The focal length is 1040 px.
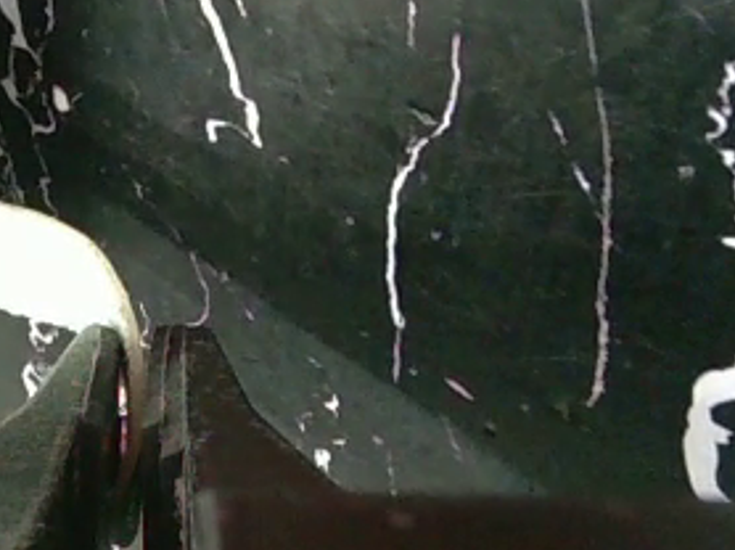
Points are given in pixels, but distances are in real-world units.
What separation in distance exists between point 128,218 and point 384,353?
52mm

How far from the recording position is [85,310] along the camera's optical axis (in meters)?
0.169

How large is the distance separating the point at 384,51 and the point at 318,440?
0.233ft

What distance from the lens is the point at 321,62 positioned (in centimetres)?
13.0

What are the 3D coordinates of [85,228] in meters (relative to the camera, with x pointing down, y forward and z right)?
(-0.008, 0.181, -0.050)

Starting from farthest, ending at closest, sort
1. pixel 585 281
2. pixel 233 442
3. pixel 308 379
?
1. pixel 308 379
2. pixel 585 281
3. pixel 233 442

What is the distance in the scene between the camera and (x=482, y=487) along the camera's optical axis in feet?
0.499

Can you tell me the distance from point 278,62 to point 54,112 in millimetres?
54

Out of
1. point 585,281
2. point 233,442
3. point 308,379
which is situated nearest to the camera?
point 233,442

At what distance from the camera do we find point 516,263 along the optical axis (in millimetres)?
128

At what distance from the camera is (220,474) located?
0.088 m

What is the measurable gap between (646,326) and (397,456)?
0.166 feet

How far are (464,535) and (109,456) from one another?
0.306 feet

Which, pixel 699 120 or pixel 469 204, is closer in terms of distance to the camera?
pixel 699 120

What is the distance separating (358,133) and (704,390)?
0.163 ft

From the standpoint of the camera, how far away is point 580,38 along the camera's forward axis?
0.357ft

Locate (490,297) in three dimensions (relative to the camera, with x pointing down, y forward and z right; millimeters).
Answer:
(3, 134, 15)

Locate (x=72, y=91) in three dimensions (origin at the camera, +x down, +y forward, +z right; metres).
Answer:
(-0.030, 0.163, -0.048)

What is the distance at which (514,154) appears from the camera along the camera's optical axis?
4.75 inches

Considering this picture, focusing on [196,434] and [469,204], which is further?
[469,204]

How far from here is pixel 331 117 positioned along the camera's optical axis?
0.439ft

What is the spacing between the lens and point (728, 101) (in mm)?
104
